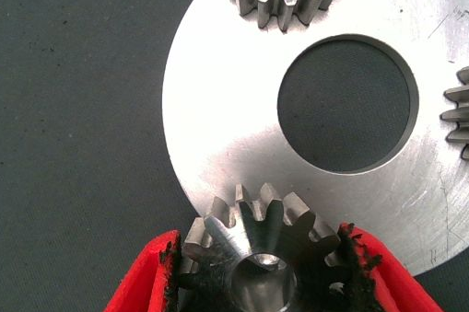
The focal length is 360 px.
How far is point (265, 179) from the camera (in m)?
0.132
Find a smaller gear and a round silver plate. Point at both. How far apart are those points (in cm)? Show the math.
Smaller gear: at (256, 301), depth ≈ 8.7 cm
Round silver plate: at (447, 14), depth ≈ 12.4 cm
Difference in the image plane ≈ 11.1 cm
Depth difference = 12.4 - 8.7 = 3.7 cm
Straight-line distance = √(difference in the image plane² + depth difference²) = √(11.1² + 3.7²) = 11.7 cm
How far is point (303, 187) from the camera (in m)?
0.131
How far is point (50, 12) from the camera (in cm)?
14.1
